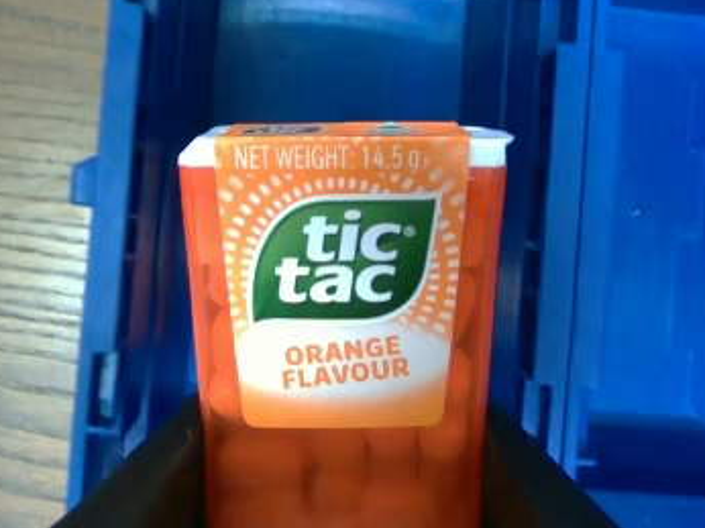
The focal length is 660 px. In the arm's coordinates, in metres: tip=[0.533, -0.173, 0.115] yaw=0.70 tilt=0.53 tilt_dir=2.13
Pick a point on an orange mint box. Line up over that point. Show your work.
Orange mint box: pixel (345, 306)
Spot straight below the gripper: (333, 438)
Error right in the picture ≈ 0.000 m
Error up in the picture ≈ 0.021 m
Picture right, in the arm's axes = (cos(yaw), sin(yaw)) = (cos(0.70), sin(0.70)) = (0.765, 0.644)
Picture up, in the arm's axes = (-sin(yaw), cos(yaw)) = (-0.644, 0.765)
Move = error right × picture right + error up × picture up = 0.000 × (0.765, 0.644) + 0.021 × (-0.644, 0.765) = (-0.014, 0.016) m
New position = tip + move = (0.533, -0.173) + (-0.014, 0.016) = (0.519, -0.157) m
Length of the move = √((-0.014)² + 0.016²) = 0.021 m
Lined up to begin with (within 0.02 m)? 0.021 ≥ 0.02, so no
